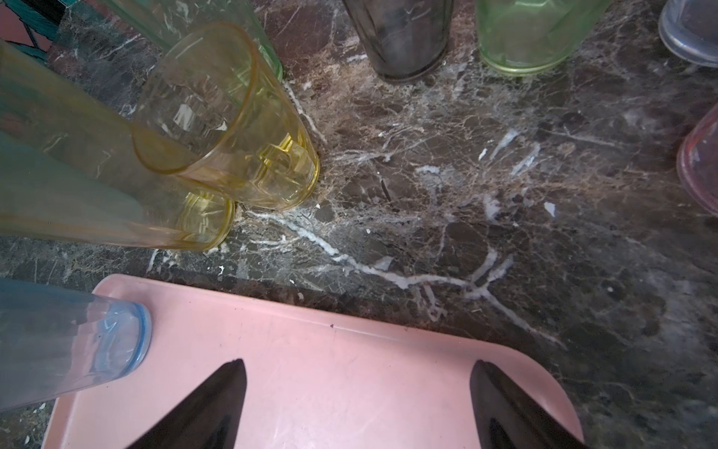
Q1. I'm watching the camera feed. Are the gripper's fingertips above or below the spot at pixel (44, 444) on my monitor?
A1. above

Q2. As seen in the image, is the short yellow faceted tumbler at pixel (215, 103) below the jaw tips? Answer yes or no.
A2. no

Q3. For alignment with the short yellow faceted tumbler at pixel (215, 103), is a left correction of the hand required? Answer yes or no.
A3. yes

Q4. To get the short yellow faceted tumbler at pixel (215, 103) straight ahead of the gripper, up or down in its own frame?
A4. up

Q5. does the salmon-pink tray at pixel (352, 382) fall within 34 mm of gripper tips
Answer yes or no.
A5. no

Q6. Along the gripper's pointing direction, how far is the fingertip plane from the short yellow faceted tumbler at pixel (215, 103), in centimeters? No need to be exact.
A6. 13

